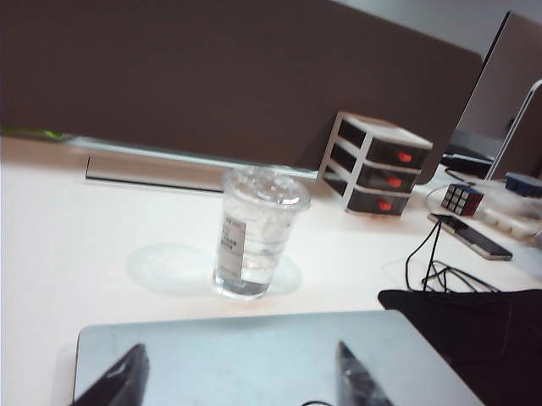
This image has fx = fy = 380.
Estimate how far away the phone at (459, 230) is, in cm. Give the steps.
True size ≈ 16.8 cm
Edges: (433, 213), (505, 260)
Size in the image = sqrt((505 - 433)^2 + (260 - 213)^2) = 86 px
Depth = focal length * true size / size in the image = 380 * 16.8 / 86 = 74.2 cm
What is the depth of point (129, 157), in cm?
67.6
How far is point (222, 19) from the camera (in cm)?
63.8
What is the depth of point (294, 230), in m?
0.593
